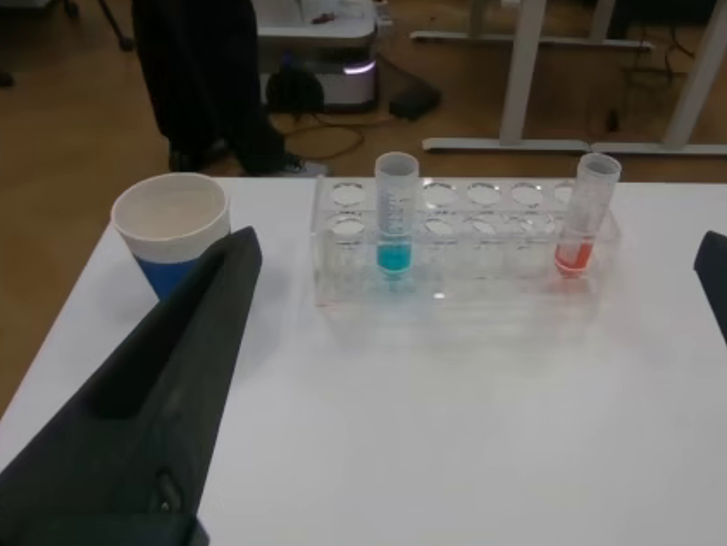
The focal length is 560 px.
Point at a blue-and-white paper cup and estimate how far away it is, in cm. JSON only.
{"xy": [171, 212], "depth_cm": 40.1}
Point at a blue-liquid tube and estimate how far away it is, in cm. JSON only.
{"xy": [397, 166], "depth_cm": 39.2}
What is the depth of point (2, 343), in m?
1.236
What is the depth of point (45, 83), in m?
2.078
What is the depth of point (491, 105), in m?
2.181
